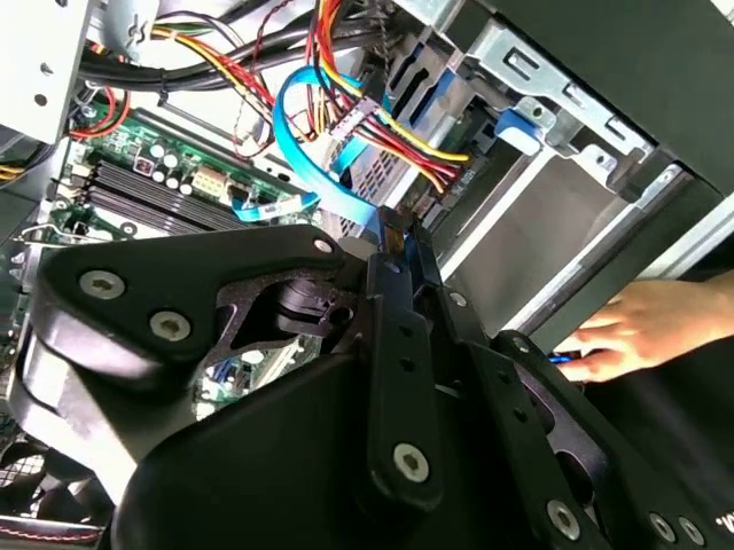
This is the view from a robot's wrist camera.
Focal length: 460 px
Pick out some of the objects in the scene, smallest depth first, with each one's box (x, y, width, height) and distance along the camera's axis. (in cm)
1. multicolored wire bundle: [306, 0, 162, 192], 15.5 cm
2. multicolored wire bundle: [153, 0, 138, 158], 21.7 cm
3. black cable bundle: [79, 17, 301, 75], 22.1 cm
4. multicolored wire bundle: [69, 45, 62, 95], 26.6 cm
5. green circuit board: [73, 117, 219, 87], 28.7 cm
6. black cooling fan: [0, 442, 114, 84], 30.9 cm
7. green circuit board: [49, 202, 83, 41], 30.9 cm
8. green circuit board: [193, 336, 128, 82], 43.0 cm

